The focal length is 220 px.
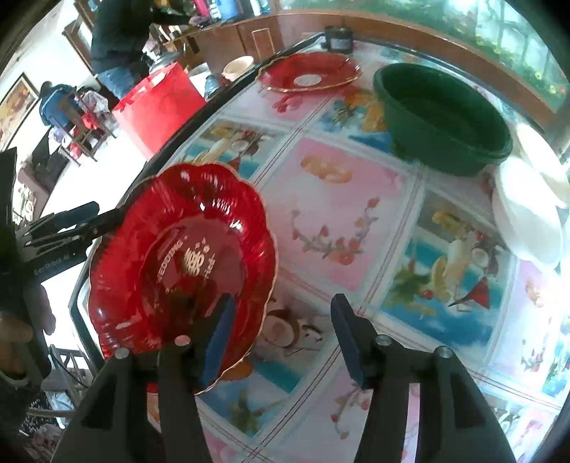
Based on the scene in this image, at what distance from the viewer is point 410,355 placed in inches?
2.70

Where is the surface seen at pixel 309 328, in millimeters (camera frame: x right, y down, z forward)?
(20, 67, 157)

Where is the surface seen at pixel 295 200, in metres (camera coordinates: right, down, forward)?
(0.011, -0.037, 0.199)

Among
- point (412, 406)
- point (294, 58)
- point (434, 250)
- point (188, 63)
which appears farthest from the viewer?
point (188, 63)

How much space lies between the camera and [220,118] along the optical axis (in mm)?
276

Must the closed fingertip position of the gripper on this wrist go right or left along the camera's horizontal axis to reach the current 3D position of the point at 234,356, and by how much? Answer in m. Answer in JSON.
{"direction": "left", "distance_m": 0.030}

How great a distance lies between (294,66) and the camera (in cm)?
28.8

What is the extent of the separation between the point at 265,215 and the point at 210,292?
0.086 m

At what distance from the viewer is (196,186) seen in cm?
19.2

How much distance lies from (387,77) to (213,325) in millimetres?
285

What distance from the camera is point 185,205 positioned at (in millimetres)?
207

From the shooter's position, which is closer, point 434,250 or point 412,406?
point 412,406

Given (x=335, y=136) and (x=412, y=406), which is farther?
(x=335, y=136)

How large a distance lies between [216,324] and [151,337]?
0.439 feet

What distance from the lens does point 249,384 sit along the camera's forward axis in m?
0.146

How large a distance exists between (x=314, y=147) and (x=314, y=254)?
11.9 cm

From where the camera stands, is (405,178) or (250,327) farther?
(405,178)

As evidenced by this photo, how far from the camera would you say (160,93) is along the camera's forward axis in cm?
39.3

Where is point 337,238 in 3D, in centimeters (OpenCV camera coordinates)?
(4.5, -0.3, 17.9)

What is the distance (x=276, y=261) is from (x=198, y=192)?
0.116 m

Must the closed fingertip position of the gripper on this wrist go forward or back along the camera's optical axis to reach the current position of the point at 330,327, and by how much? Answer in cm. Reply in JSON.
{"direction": "forward", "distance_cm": 2.5}

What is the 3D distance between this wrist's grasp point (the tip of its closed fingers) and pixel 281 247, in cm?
6.4

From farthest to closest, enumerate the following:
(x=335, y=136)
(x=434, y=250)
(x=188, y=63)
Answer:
1. (x=188, y=63)
2. (x=335, y=136)
3. (x=434, y=250)

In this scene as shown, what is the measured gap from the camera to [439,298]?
14.2cm

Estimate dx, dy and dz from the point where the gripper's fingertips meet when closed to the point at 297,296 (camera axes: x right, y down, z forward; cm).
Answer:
(1.0, 0.7, 3.9)

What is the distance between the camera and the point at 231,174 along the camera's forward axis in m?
0.168

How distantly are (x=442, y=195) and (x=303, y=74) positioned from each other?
0.937 feet
